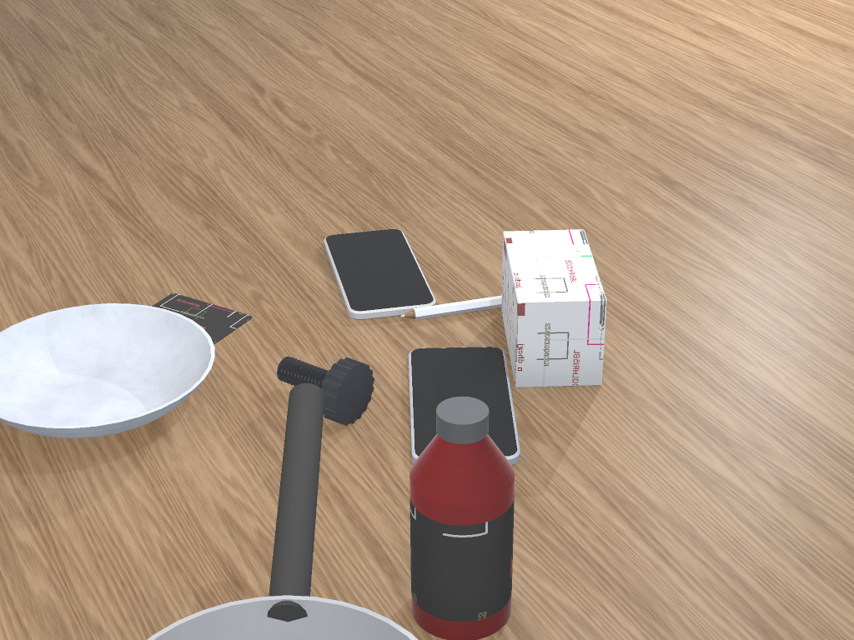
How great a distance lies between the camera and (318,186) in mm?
1472

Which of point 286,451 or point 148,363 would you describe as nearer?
point 286,451

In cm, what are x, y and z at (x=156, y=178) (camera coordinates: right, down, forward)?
(-27.4, -14.3, 149.1)

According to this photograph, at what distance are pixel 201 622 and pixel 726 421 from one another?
479mm

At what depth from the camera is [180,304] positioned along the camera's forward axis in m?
1.25

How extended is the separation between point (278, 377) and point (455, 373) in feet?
0.45

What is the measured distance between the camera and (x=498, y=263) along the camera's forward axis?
51.87 inches

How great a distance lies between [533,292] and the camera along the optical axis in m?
1.11

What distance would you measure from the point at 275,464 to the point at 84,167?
1.950 ft

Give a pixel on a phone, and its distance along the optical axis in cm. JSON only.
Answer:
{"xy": [377, 273], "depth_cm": 128.3}

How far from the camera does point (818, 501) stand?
99.9 centimetres

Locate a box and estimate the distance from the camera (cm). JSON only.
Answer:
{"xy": [553, 308], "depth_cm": 109.8}

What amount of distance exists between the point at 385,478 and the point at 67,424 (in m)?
0.24

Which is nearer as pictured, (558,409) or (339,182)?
(558,409)

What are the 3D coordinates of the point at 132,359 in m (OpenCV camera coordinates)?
(-0.232, 0.031, 1.159)

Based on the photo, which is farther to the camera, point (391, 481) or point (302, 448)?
point (391, 481)

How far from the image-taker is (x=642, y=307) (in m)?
1.24

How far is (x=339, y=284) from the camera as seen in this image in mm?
1271

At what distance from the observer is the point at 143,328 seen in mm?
1171
